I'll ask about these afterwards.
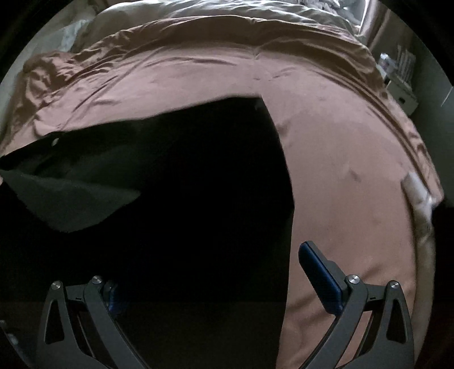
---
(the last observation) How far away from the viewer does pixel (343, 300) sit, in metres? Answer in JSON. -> {"result_m": 0.057}
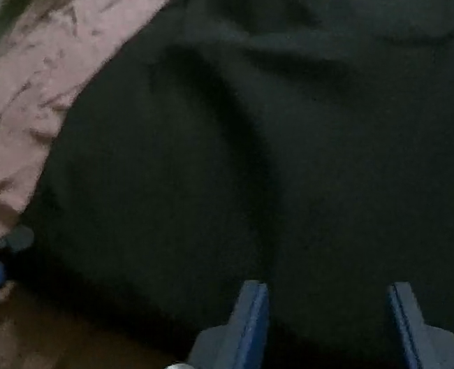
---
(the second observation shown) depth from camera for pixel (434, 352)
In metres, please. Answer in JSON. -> {"result_m": 0.085}
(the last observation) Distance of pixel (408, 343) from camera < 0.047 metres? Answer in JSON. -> {"result": false}
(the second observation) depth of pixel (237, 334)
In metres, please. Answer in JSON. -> {"result_m": 0.100}
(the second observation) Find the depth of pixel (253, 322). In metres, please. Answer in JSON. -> {"result_m": 0.103}
